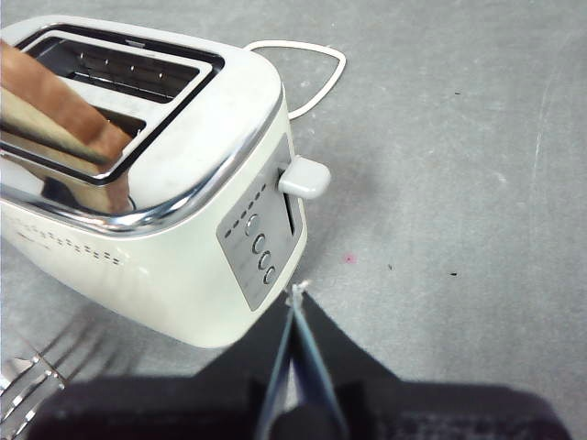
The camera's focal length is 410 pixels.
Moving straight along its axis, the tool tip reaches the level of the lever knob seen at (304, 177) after 6 inches.
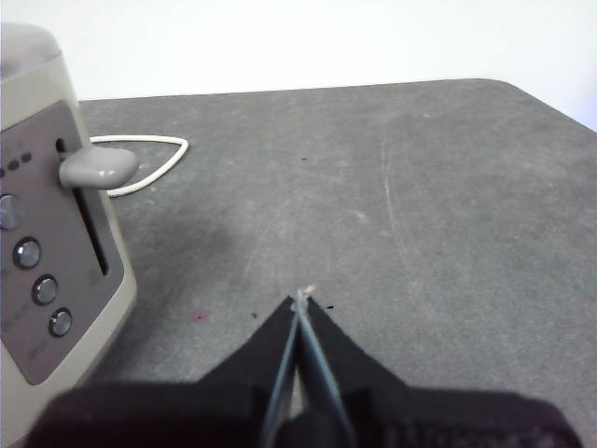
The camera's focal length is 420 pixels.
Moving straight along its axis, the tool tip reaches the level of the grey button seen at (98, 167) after 3 inches.
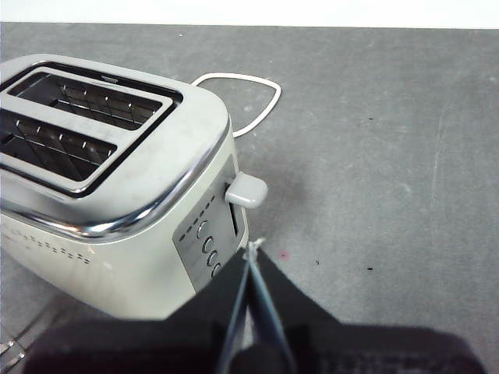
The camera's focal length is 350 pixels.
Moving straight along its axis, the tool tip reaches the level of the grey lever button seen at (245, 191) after 6 inches.
